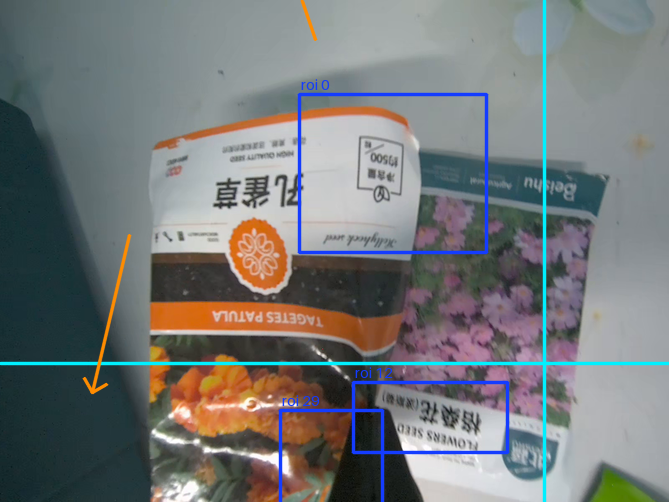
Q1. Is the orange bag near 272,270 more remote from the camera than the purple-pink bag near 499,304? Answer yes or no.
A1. No

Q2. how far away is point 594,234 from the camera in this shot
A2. About 153 mm

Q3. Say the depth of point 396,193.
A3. About 92 mm

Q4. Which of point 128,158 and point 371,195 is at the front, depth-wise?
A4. Point 371,195

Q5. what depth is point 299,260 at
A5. About 94 mm

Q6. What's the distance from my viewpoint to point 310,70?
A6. About 191 mm

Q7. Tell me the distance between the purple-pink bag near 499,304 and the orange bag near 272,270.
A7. About 122 mm

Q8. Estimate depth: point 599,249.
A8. About 152 mm

